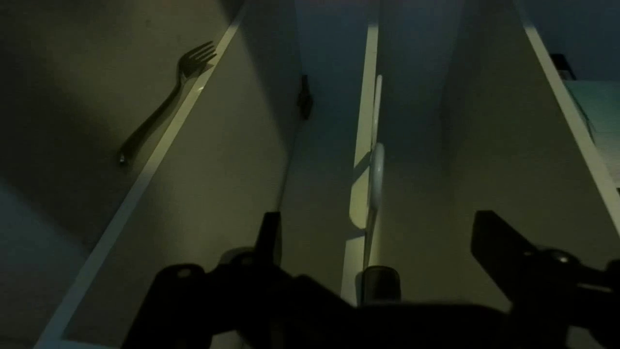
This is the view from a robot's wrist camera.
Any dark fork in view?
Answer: Yes.
